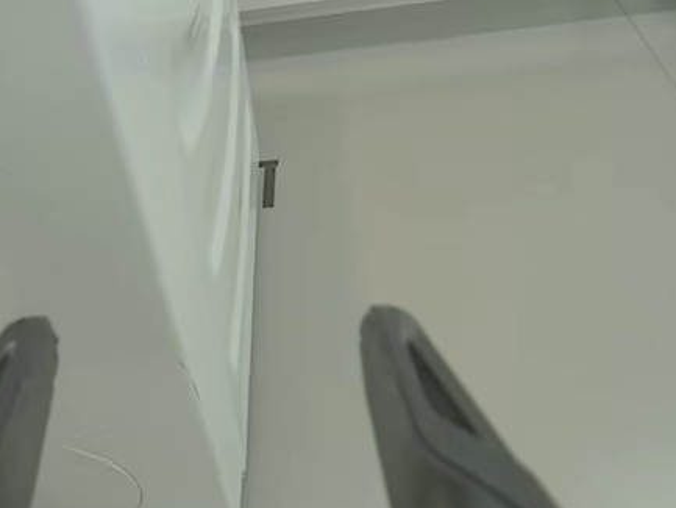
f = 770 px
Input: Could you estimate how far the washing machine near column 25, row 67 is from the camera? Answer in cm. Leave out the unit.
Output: 25.9
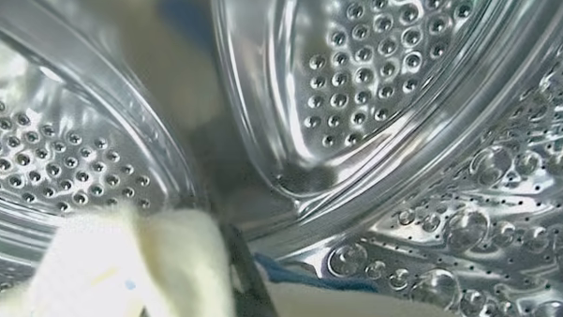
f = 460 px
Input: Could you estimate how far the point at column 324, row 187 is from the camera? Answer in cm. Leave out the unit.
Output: 33.2
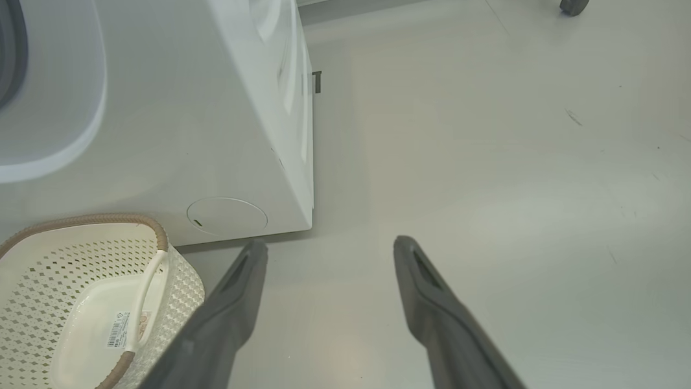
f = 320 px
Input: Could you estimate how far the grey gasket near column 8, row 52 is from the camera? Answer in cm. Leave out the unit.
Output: 24.4
